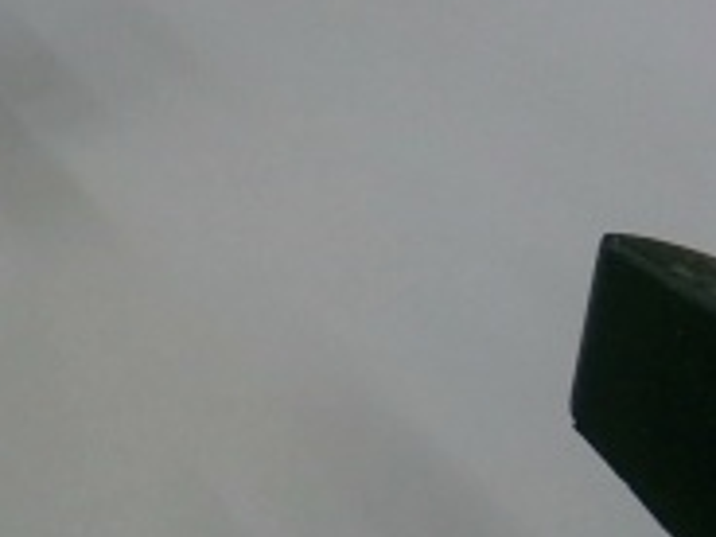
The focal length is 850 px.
If I'm looking through this camera, how far away is point 461,9?
About 37.6 centimetres.

Camera-to-point 667,5 range?
About 36.3 centimetres.

Of point 422,208 and point 52,134, which has the smaller depth?
Point 422,208.

